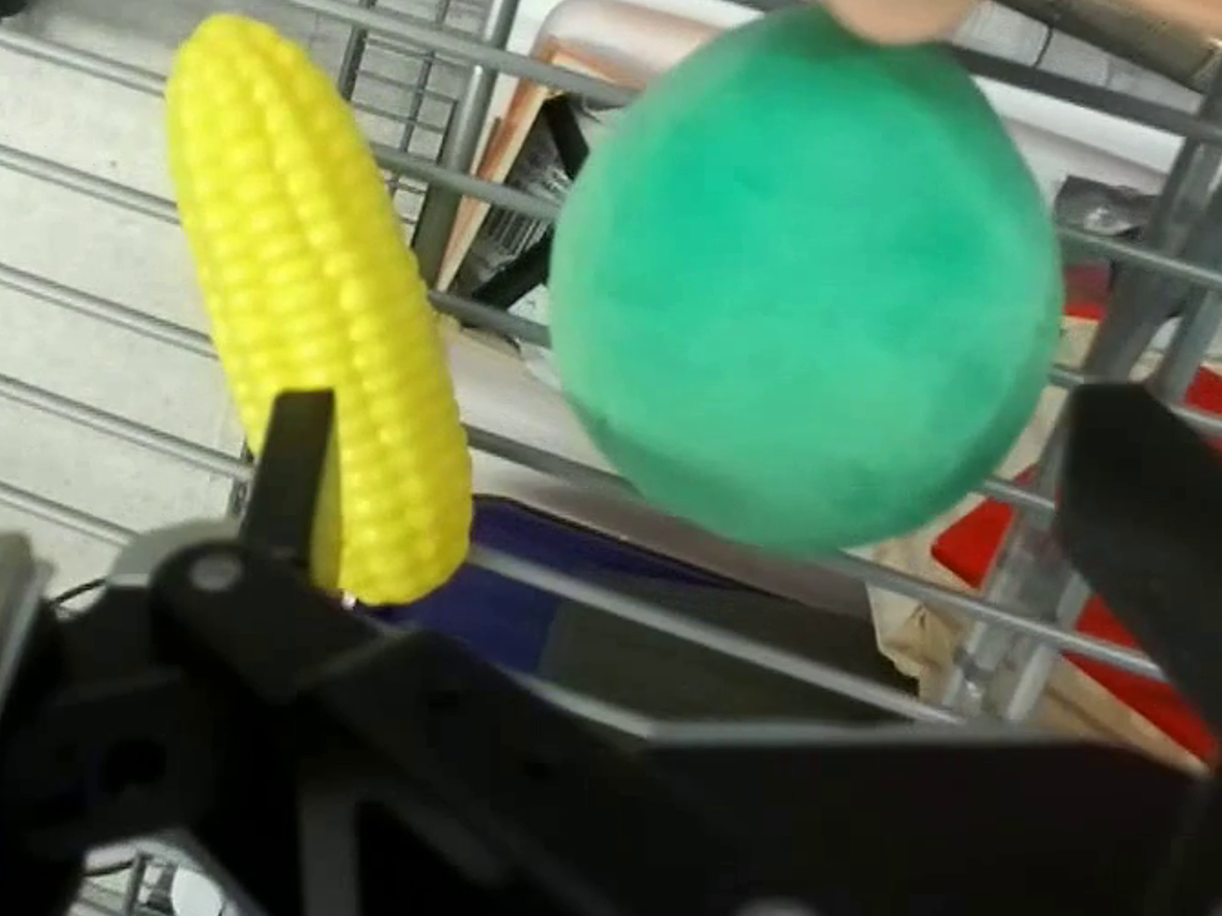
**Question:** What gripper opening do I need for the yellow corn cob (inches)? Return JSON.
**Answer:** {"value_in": 1.3}

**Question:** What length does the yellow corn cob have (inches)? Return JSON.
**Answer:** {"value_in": 3.7}

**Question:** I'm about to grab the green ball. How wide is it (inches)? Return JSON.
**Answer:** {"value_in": 2.6}

